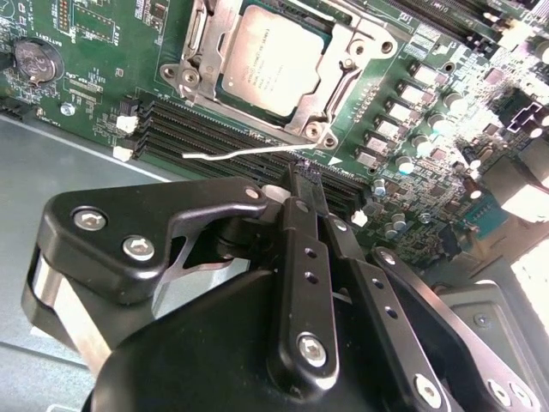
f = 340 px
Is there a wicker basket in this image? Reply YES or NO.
NO
Does the photo show a silvery cover? Reply YES or NO.
YES
what's the real distance the green motherboard at pixel (x=77, y=103) to the spot at pixel (x=280, y=17)
Answer in a sentence.
The direct distance between the green motherboard at pixel (x=77, y=103) and the spot at pixel (x=280, y=17) works out to 128mm.
